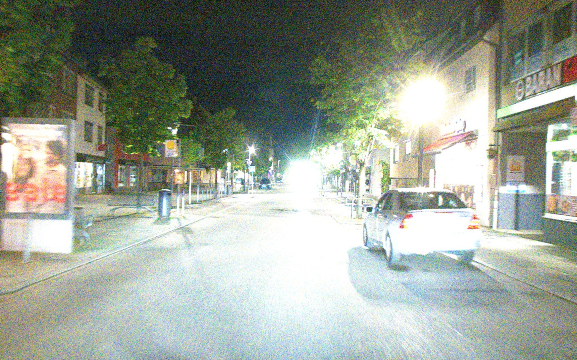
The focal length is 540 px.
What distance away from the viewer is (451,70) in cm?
2496

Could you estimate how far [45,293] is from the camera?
7.22 metres

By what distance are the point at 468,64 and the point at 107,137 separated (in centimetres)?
3871

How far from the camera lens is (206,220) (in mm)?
20916

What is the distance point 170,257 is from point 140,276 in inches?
88.8

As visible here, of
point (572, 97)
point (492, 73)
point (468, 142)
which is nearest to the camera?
point (572, 97)

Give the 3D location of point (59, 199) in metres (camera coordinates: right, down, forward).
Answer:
(-4.60, 0.37, 10.85)

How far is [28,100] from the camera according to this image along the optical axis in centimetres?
1175

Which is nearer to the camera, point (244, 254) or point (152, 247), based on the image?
point (244, 254)

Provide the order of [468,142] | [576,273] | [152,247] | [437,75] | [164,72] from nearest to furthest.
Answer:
[576,273], [152,247], [468,142], [164,72], [437,75]

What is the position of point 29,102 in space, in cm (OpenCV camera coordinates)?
(-564, -161, 1175)

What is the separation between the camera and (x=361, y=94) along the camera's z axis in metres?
21.7

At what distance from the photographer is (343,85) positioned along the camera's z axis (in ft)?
71.8

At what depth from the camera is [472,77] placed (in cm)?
2251

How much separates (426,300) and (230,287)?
2720mm

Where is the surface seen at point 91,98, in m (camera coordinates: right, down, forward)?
(-16.09, -6.35, 44.24)

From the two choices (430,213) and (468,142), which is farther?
(468,142)

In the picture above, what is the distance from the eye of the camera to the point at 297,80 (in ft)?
71.5

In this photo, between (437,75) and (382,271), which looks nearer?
(382,271)

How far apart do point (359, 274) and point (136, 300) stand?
3.84 meters

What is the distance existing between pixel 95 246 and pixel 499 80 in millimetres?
14681

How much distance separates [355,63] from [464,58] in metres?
5.09

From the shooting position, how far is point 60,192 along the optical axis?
10843mm
